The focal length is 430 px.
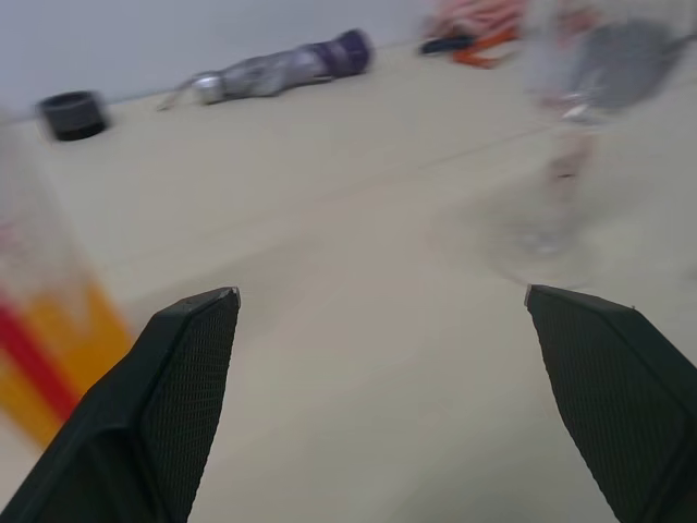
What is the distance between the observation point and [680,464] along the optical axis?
2.37 inches

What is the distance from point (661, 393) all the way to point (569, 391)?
26 millimetres

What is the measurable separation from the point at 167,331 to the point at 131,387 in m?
0.013

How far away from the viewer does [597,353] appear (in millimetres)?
77

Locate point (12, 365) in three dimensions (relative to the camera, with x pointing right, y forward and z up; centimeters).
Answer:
(-10.8, 13.6, -3.3)

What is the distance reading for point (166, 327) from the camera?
7.3 centimetres

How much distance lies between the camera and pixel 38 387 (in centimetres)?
14.5

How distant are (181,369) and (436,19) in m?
0.783

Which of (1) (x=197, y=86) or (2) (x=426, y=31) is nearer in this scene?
(1) (x=197, y=86)

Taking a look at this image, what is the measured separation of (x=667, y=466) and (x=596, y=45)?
0.606 feet

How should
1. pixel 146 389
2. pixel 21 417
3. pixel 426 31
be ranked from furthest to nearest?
pixel 426 31
pixel 21 417
pixel 146 389

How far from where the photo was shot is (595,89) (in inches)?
7.68

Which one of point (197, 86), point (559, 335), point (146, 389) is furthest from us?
point (197, 86)

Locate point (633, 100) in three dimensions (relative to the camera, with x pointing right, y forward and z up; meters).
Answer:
(0.128, 0.192, 0.074)

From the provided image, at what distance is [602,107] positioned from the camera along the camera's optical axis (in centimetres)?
19.8

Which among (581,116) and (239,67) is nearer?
(581,116)

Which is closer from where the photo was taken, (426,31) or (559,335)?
(559,335)

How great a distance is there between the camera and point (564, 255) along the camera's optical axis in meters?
0.262

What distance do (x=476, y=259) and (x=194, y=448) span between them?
0.723 feet

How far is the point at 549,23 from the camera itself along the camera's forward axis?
7.48 inches

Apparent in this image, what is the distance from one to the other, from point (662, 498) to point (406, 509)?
0.097 m

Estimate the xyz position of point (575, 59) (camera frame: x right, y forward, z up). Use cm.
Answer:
(10.1, 19.1, 9.2)

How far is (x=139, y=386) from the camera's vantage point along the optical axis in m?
0.061
